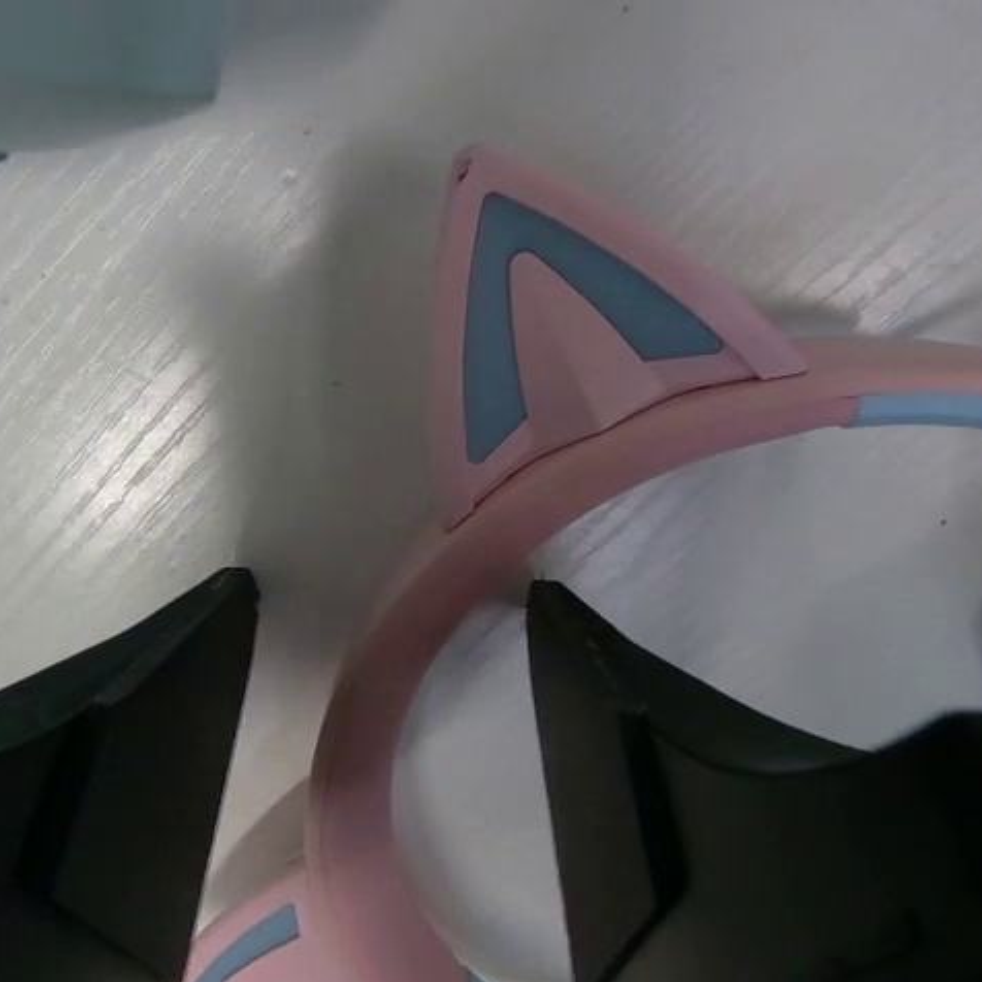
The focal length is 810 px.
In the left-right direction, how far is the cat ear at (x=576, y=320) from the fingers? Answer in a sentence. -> The left-right offset of the cat ear at (x=576, y=320) with respect to the end effector is 2.7 cm to the right.
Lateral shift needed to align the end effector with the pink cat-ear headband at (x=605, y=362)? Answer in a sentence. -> I need to move sideways to line up with the pink cat-ear headband at (x=605, y=362), and the move is 3.1 cm to the right.
